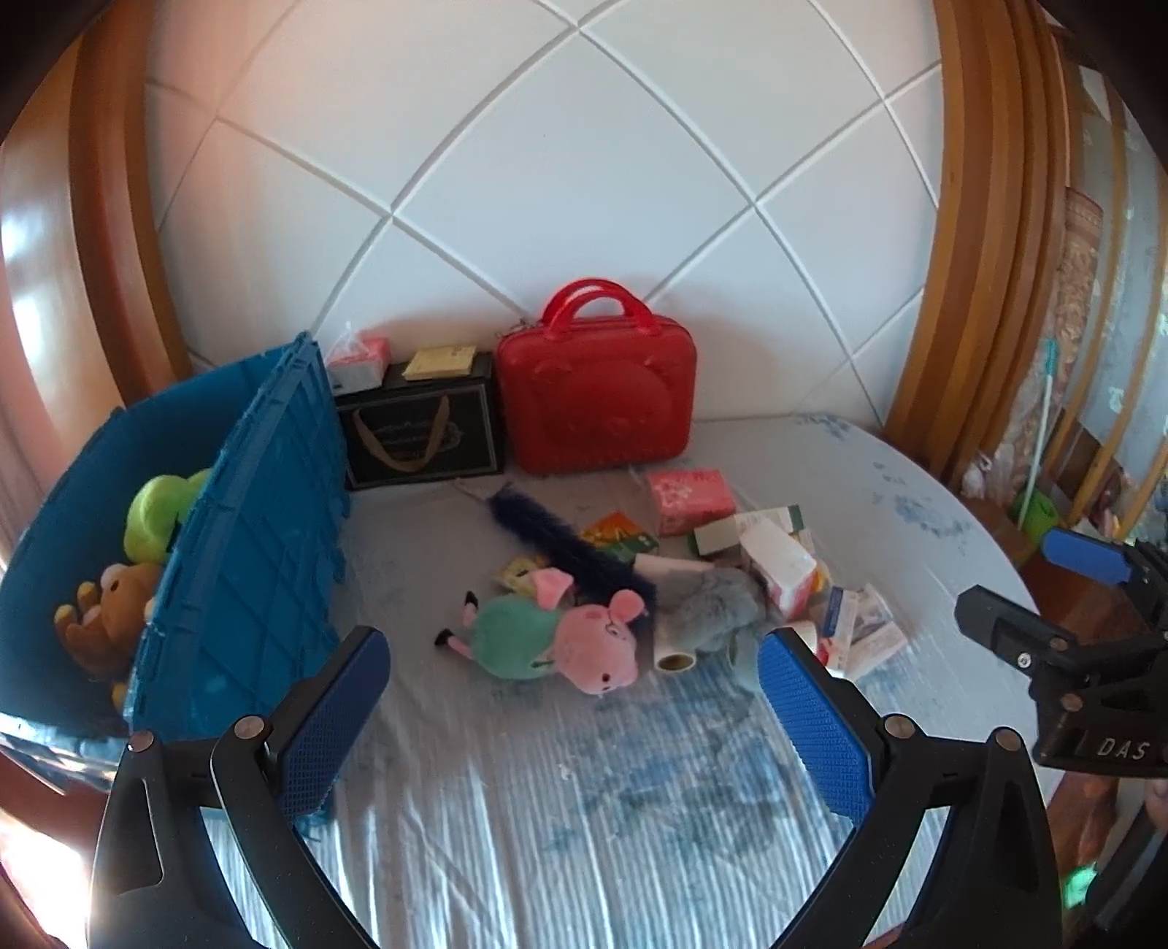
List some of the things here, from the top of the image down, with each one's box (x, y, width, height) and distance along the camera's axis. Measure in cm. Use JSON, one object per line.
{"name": "red carrying case", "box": [496, 278, 200, 196], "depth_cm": 62.8}
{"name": "pink box", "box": [648, 469, 89, 68], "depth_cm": 62.1}
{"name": "dark blue fuzzy duster", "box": [487, 486, 169, 149], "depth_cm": 54.4}
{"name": "white small box", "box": [741, 518, 77, 102], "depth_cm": 43.7}
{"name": "cardboard tube", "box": [634, 553, 80, 30], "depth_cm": 54.1}
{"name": "gray plush toy", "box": [657, 568, 109, 86], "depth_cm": 43.1}
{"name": "pink pig plush toy", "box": [435, 569, 210, 126], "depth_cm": 43.9}
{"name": "white small box", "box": [822, 587, 38, 90], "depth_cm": 46.1}
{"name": "cardboard tube", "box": [653, 617, 44, 58], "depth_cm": 46.4}
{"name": "white small box", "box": [847, 622, 61, 60], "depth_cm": 44.1}

